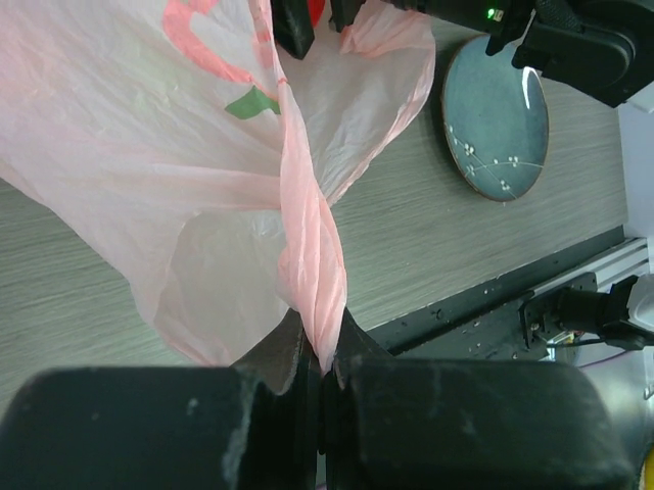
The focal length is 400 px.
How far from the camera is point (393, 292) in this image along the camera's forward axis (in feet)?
1.512

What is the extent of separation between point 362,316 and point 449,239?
6.23 inches

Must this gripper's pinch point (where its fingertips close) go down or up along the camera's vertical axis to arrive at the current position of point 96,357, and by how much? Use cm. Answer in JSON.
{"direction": "down", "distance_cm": 6.9}

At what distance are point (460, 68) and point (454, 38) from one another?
4.9 cm

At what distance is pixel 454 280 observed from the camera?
510mm

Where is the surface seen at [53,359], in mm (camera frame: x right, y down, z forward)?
(-206, 85, 298)

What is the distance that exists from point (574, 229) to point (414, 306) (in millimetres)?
363

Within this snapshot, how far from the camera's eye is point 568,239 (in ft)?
2.111

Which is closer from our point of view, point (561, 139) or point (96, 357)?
point (96, 357)

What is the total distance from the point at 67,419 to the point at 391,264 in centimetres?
43.8

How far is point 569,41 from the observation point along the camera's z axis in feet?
0.680

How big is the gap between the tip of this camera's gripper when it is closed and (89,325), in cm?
24.7

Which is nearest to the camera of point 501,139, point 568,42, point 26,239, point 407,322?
point 568,42

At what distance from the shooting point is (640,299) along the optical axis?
0.486 meters

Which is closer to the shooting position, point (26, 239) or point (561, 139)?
point (26, 239)

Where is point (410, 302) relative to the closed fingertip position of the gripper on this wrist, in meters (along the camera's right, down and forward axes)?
(0.100, 0.047, 0.324)

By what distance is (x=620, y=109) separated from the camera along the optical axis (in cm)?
71.5

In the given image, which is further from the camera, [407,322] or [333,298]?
[407,322]

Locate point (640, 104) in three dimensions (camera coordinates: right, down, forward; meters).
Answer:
(0.181, -0.083, 0.230)

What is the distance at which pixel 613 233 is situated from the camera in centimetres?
75.4

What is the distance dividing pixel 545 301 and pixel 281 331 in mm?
599

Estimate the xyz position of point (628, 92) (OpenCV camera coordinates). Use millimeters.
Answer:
(170, -87, 224)

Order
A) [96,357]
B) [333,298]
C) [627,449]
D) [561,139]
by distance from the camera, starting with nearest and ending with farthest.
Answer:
[333,298] → [96,357] → [561,139] → [627,449]

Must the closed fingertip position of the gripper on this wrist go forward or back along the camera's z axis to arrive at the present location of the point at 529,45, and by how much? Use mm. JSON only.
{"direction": "forward", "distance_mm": 70}

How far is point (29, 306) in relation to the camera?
0.290 metres

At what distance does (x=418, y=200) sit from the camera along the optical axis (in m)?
0.477

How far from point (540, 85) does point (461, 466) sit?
2.118ft
